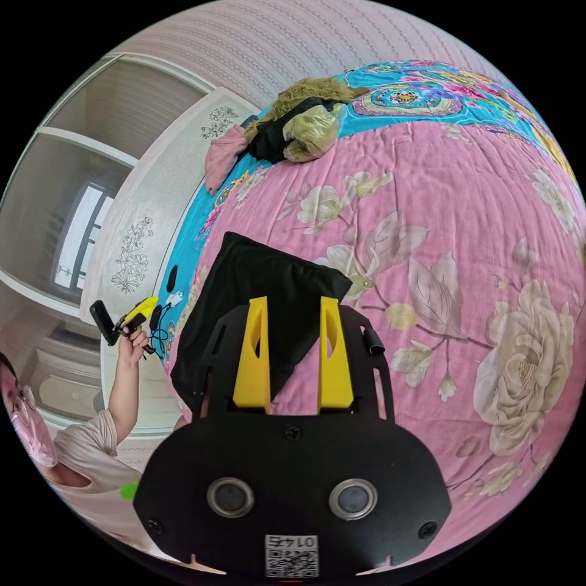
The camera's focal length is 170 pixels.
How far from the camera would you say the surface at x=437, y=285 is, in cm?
Roughly 16.8 cm.

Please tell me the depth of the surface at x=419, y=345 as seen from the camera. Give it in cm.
Around 16.8 cm.

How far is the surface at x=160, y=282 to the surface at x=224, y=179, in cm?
Looks like 77.2 cm.

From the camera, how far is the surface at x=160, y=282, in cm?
It's about 95.1 cm away.

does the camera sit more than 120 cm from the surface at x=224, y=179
nope

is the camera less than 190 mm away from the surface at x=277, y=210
nope

